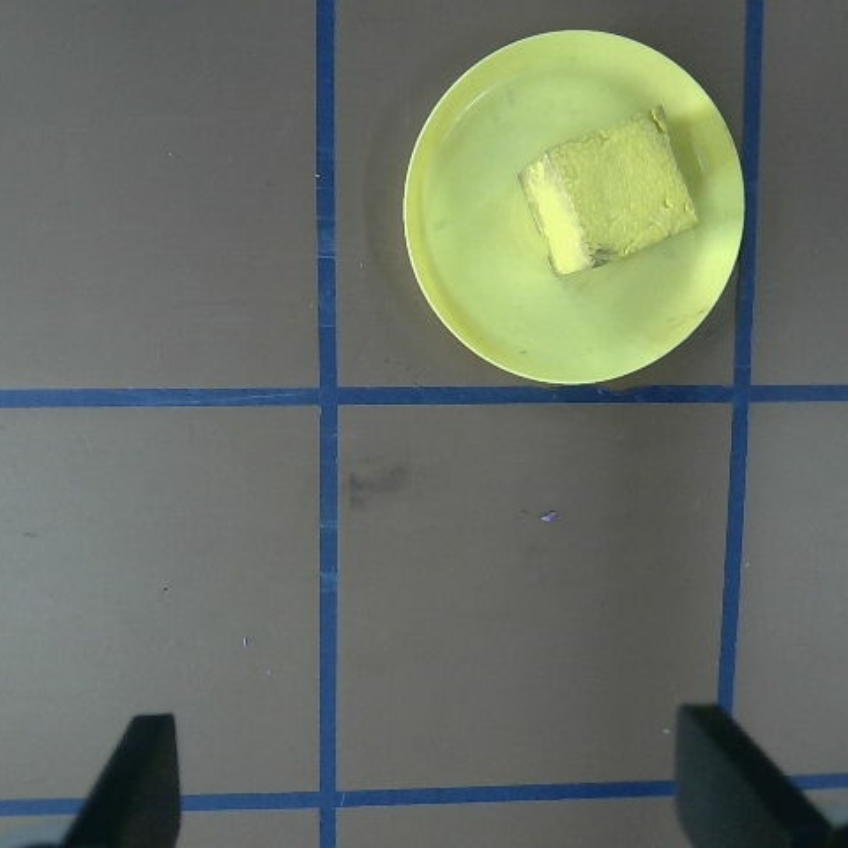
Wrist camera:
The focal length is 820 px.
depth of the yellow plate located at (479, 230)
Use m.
0.447 m.
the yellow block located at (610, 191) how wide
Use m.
0.076 m.
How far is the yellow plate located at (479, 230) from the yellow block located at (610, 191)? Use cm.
8.0 cm.
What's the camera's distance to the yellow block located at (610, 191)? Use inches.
15.3 in.
